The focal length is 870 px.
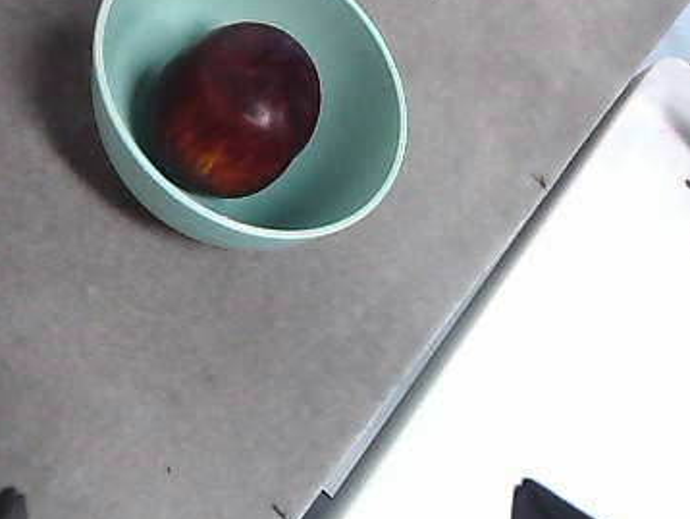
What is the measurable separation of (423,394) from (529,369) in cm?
6.0

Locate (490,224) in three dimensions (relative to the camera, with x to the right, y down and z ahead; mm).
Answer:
(68, -16, 420)

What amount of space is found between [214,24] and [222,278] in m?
0.105

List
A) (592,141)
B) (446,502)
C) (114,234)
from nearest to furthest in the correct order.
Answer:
1. (114,234)
2. (446,502)
3. (592,141)

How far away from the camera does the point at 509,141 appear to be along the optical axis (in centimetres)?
44.6

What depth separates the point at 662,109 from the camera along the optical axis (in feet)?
1.688

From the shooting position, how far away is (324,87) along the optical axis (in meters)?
0.366

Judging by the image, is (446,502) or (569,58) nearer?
(446,502)

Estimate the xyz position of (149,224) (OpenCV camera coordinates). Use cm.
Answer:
(-7.5, -1.3, 33.3)

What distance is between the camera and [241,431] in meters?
0.323

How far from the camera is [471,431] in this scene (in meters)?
0.376

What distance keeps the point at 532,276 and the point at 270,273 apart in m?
0.137

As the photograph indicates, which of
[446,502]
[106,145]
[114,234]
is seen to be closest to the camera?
[106,145]

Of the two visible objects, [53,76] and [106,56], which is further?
[53,76]

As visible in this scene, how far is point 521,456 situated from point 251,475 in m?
0.129

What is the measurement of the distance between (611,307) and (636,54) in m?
0.164

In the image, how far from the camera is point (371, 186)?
1.075 feet

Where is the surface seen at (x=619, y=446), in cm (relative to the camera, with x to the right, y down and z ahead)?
(12.6, 8.7, 41.4)

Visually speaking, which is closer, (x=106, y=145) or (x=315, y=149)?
(x=106, y=145)

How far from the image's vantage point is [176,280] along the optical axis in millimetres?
331

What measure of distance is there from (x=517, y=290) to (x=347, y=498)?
5.35 inches

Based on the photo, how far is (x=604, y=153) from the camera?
18.81 inches

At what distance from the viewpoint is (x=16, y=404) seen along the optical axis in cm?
28.5
